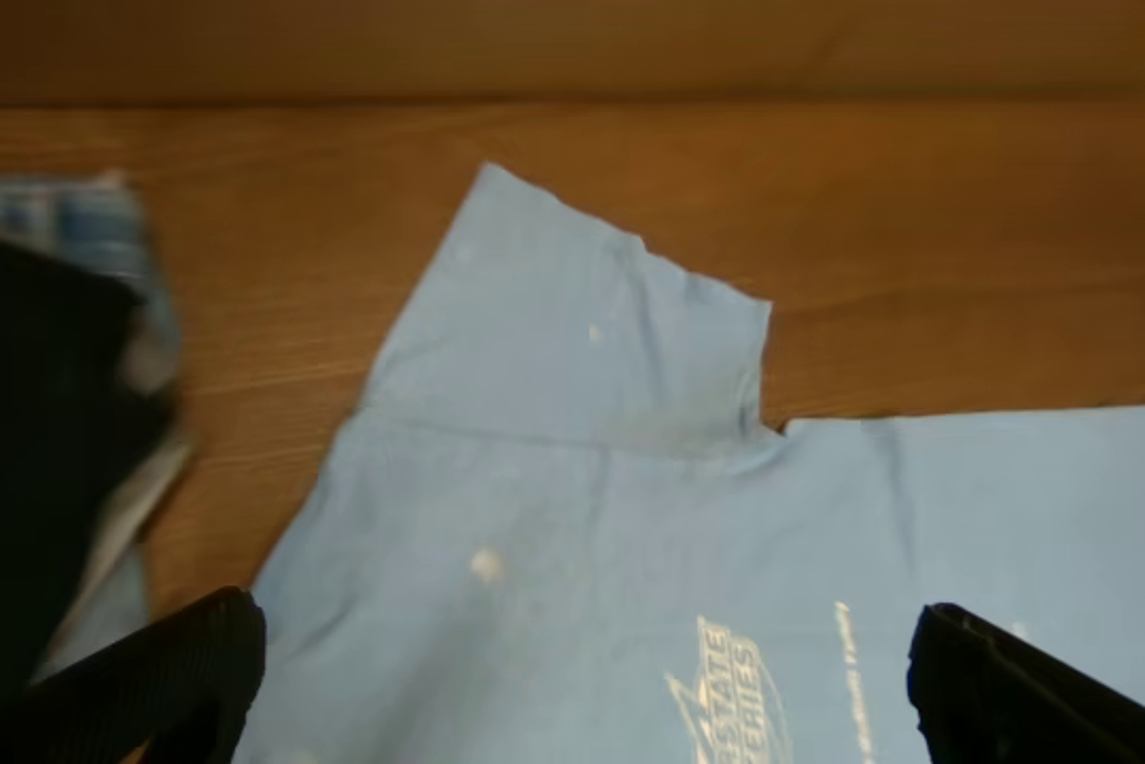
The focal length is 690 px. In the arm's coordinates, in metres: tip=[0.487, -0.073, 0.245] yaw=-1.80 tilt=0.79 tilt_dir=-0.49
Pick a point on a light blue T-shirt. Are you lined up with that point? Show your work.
Light blue T-shirt: at (596, 576)
Spot straight below the gripper: (449, 606)
Gap right in the image: about 0.073 m
Gap up in the image: about 0.015 m
Image right, in the arm's axes = (cos(yaw), sin(yaw)) = (cos(-1.80), sin(-1.80)) = (-0.227, -0.974)
Image up, in the arm's axes = (-sin(yaw), cos(yaw)) = (0.974, -0.227)
Move = gap right * image right + gap up * image up = 0.073 * (-0.227, -0.974) + 0.015 * (0.974, -0.227) = (-0.002, -0.075) m
Goal = tip + move = (0.487, -0.073) + (-0.002, -0.075) = (0.485, -0.148) m
Length of the move = sqrt((-0.002)^2 + (-0.075)^2) = 0.075 m
Lined up (within 0.02 m)? 0.075 >= 0.02, so no
